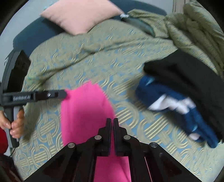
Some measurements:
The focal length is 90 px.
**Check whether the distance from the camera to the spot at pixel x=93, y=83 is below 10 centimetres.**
No

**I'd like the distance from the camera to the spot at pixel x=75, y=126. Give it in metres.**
Around 0.174 metres

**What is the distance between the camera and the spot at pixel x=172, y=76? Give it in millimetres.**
Around 113 millimetres

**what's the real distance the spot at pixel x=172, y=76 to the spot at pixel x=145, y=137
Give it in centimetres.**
Around 13.2 centimetres

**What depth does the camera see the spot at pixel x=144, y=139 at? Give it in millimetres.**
Around 160 millimetres

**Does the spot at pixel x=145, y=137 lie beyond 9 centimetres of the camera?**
Yes

